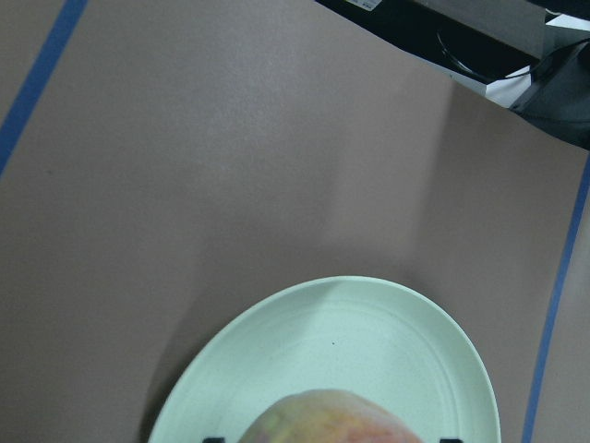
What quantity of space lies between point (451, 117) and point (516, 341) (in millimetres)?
184

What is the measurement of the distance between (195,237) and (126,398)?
0.314ft

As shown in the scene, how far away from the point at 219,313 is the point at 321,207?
9.5 centimetres

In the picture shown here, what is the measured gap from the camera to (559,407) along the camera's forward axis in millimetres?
349

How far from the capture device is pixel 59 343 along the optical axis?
22.5 cm

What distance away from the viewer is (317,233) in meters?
0.282

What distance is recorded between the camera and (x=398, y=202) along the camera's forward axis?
1.002 ft

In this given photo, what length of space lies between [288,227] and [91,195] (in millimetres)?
117

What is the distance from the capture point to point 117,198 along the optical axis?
0.786ft

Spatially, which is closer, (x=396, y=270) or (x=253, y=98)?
(x=253, y=98)

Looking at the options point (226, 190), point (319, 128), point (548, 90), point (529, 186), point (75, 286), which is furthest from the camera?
point (548, 90)

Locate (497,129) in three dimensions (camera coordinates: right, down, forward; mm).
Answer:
(164, -74, 344)

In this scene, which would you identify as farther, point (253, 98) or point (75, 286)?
point (253, 98)

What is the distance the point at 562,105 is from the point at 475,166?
7.82 inches

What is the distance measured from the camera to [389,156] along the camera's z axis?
12.03 inches

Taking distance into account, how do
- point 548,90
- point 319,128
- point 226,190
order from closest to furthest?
point 226,190
point 319,128
point 548,90

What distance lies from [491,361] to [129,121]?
0.307 metres

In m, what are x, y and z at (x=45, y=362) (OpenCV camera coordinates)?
(-0.130, 0.074, 0.222)

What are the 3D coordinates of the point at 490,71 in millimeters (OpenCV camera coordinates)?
(196, -151, 426)

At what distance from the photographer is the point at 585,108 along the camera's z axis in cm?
44.3

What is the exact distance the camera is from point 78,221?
0.761 ft

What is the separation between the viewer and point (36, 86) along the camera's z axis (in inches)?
9.01

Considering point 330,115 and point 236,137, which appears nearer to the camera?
point 236,137
